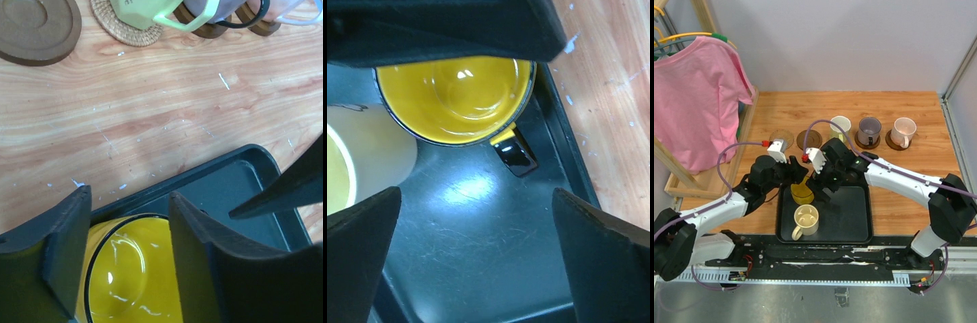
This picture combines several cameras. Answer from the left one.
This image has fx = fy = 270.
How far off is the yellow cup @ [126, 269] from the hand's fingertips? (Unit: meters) 0.117
